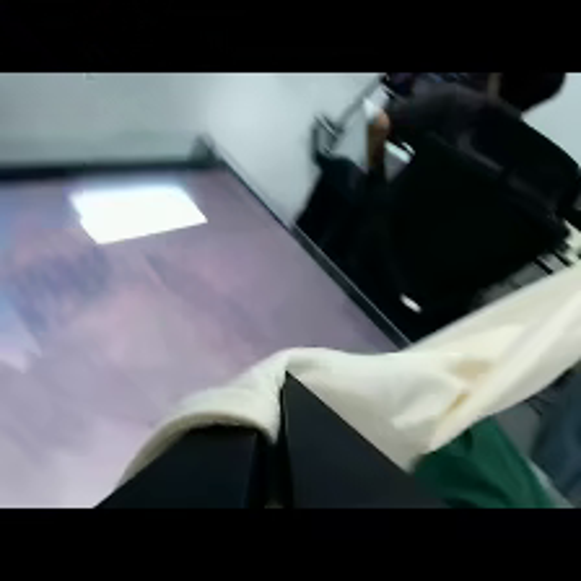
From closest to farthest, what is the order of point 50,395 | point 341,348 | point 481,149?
point 50,395 → point 341,348 → point 481,149

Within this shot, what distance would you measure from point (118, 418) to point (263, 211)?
721 millimetres

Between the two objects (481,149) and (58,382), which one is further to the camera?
(481,149)

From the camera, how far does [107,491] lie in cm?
77.2

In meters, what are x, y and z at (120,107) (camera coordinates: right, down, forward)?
(-0.345, -0.441, 1.427)

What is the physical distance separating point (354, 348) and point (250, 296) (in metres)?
0.238

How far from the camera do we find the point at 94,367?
2.930 ft

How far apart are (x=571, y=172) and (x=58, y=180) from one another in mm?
1324

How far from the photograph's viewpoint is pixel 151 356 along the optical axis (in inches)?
37.85

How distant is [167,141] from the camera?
1442 millimetres

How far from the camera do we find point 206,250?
48.10 inches

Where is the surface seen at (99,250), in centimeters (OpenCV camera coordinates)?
(-29.2, -8.4, 106.3)

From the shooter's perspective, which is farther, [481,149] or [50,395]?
[481,149]

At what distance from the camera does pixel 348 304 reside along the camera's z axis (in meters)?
1.352

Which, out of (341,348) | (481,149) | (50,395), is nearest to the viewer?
(50,395)

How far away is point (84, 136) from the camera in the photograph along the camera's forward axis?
4.271 ft

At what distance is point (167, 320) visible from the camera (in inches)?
40.72

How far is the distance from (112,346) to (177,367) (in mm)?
105

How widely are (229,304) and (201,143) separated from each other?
21.68 inches

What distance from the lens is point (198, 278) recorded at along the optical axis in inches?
45.22

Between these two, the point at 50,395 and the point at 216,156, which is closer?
the point at 50,395

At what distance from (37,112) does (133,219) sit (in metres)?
0.317

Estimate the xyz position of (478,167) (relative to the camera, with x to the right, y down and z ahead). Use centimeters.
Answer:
(58.2, -37.2, 174.8)
